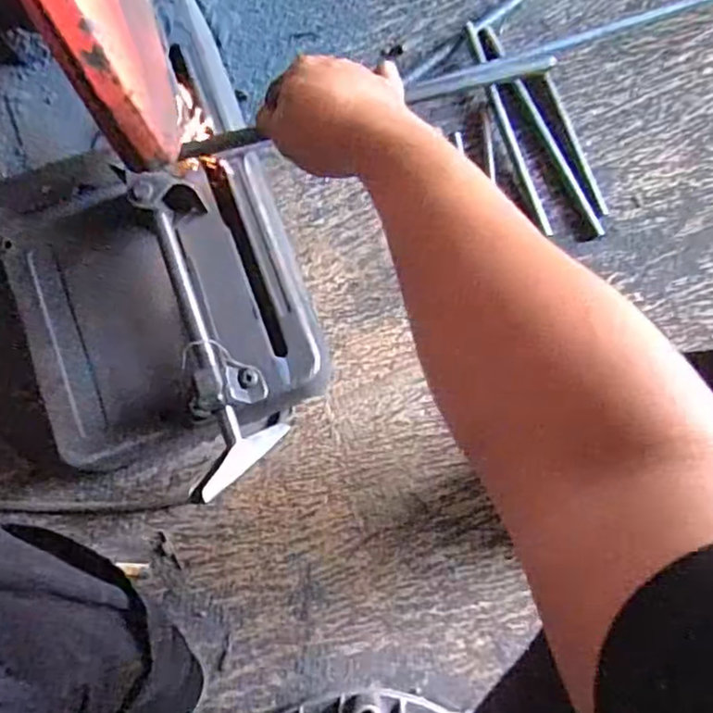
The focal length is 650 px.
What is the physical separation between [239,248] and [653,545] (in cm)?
50.3

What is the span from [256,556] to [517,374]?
45.2 centimetres

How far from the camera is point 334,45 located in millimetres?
709

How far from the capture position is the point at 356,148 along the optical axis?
360 mm

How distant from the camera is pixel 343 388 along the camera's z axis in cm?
65.7

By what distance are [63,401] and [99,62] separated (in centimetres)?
39.6

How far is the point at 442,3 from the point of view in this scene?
2.349ft

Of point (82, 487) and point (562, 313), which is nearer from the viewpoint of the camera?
point (562, 313)

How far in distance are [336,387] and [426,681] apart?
0.292 meters

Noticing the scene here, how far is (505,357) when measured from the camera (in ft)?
0.879

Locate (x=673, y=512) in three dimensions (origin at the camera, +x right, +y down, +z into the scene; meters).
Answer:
(0.095, 0.047, 0.194)

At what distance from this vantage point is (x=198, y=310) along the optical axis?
0.569 meters

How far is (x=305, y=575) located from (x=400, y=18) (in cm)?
60.1

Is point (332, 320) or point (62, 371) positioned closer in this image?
point (62, 371)

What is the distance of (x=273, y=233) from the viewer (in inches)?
24.28

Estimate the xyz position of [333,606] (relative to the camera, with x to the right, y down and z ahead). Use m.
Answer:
(-0.022, 0.241, 0.625)

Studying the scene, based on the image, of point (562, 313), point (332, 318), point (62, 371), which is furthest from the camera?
point (332, 318)

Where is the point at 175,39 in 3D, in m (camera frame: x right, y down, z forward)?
(-0.179, -0.314, 0.642)

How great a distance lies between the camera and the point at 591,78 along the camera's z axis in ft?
2.270

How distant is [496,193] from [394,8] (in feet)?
1.670

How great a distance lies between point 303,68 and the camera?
0.399 m

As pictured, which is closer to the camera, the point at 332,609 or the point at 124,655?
the point at 124,655

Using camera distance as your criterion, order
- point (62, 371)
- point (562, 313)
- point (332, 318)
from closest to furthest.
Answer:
point (562, 313)
point (62, 371)
point (332, 318)
